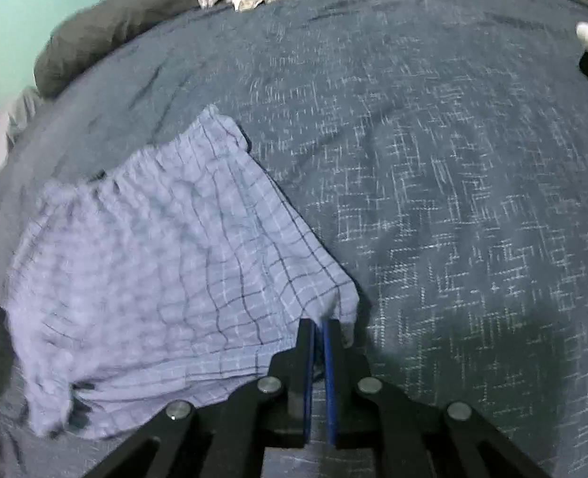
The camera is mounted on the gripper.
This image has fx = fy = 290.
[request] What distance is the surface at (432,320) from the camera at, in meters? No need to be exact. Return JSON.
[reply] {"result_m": 0.12}
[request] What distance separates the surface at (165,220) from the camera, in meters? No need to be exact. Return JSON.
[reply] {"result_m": 0.21}
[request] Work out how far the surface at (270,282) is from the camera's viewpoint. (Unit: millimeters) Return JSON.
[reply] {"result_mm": 153}
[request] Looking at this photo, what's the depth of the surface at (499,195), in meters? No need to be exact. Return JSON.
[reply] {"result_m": 0.14}
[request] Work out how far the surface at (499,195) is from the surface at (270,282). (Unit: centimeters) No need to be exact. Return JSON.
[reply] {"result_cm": 14}
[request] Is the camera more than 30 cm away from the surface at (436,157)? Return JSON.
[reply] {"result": false}
